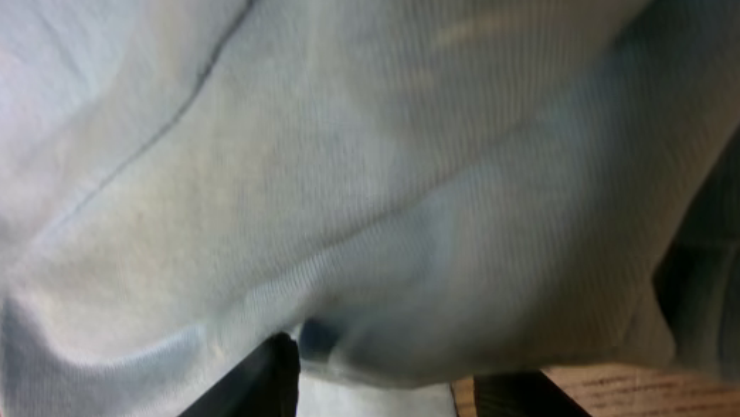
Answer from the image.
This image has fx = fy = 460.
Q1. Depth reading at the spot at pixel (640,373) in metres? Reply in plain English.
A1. The spot at pixel (640,373) has a depth from the camera of 0.095 metres.

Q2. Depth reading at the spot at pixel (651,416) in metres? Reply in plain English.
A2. The spot at pixel (651,416) has a depth from the camera of 0.098 metres.

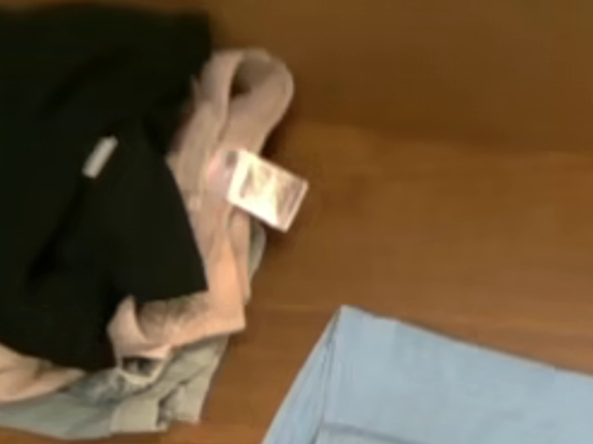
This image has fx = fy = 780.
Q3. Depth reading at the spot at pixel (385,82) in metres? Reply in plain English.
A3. The spot at pixel (385,82) has a depth from the camera of 0.583 metres.

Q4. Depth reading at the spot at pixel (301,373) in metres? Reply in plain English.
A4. The spot at pixel (301,373) has a depth from the camera of 0.553 metres.

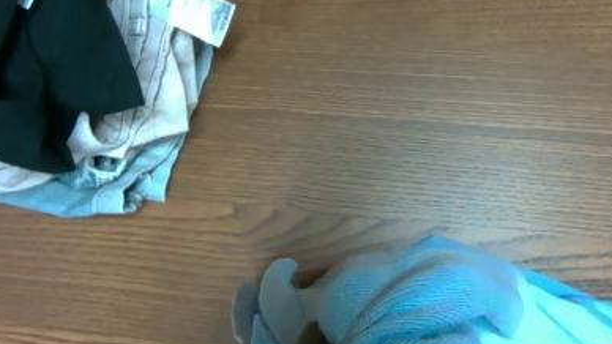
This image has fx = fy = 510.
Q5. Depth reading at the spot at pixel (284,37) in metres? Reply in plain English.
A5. The spot at pixel (284,37) has a depth from the camera of 0.484 metres.

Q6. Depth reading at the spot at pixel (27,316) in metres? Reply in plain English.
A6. The spot at pixel (27,316) has a depth from the camera of 0.463 metres.

